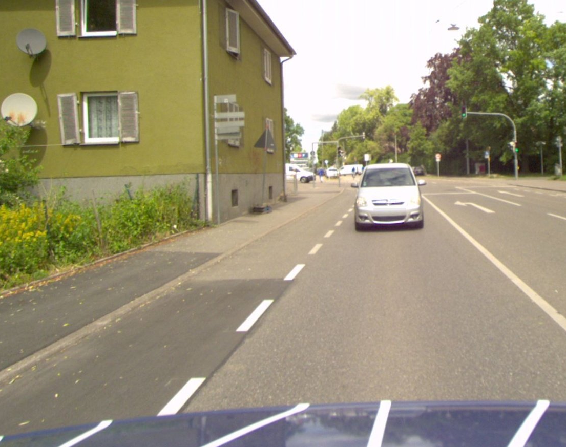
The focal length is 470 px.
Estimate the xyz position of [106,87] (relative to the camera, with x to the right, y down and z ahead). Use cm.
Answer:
(-429, -348, 1275)

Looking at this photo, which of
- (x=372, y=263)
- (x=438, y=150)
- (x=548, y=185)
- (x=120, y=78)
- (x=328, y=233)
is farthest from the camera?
(x=438, y=150)

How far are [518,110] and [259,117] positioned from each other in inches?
1585

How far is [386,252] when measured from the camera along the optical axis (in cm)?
879

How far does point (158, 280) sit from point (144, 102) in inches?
250

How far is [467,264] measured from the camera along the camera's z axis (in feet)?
23.6

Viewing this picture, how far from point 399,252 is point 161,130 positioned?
7.12 metres

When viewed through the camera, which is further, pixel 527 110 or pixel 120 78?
pixel 527 110

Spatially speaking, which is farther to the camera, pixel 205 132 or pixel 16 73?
pixel 16 73

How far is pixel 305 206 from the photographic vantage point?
20128 mm

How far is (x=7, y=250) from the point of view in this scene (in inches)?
300

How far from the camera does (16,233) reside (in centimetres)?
803

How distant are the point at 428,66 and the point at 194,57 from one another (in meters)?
70.6

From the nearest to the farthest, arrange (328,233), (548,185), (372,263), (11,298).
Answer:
(11,298) < (372,263) < (328,233) < (548,185)

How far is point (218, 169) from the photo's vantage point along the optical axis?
42.7 feet

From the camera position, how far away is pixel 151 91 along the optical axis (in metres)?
12.5

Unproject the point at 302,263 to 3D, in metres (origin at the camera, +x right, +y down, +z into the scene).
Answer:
(0.42, 0.70, 8.44)

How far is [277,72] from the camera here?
20.0m

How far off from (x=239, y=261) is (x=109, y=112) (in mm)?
6483

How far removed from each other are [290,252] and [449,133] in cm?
5157

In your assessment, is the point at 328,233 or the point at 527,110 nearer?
the point at 328,233

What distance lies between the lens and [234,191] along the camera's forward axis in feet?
48.5

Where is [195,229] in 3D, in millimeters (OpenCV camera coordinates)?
(-1964, 92, 12129)
